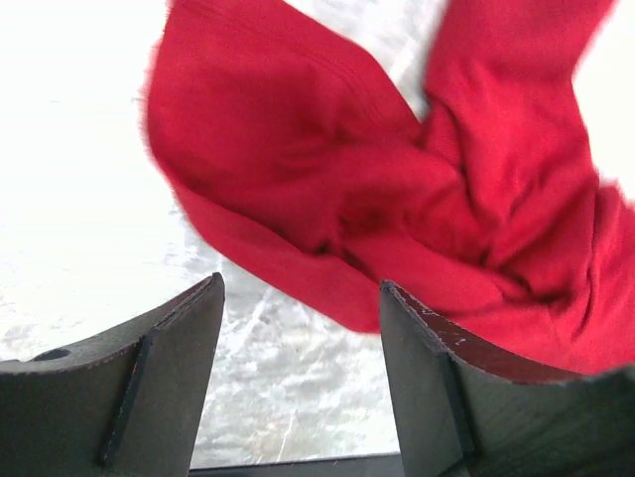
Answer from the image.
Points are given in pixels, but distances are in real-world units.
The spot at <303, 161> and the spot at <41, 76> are 14.0 cm apart.
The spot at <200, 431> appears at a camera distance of 30.2 cm.
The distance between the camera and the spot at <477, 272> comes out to 25.9 cm.
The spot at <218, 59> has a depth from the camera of 20.5 cm.
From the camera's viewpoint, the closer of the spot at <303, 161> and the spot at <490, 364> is the spot at <490, 364>.
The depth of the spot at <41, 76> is 19.2 cm.
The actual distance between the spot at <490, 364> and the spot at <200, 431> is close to 28.9 cm.
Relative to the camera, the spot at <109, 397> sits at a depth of 6.9 cm.
